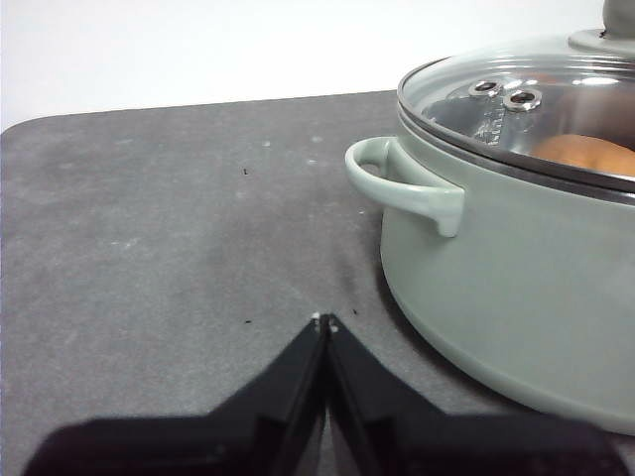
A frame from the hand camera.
> Distance between the spot at <140, 77> and the spot at <537, 342> please
Report lengths in inches. No need to be exact. Digits only.
28
> Using depth, how far is the spot at <112, 41> from the spot at <499, 160> (inches)? No need to be exact. Digits only.
27
> I'd like to know which is nearer the camera: the spot at <140, 77> or the orange-brown potato at pixel <585, 153>.
orange-brown potato at pixel <585, 153>
> From the camera's point of view, how much farther is the spot at <234, 363> than the spot at <537, 342> (inches)? No need to be exact. Digits only.
3
> Let me know whether the spot at <112, 41> is farther from the camera than 20 in. True or false?
true
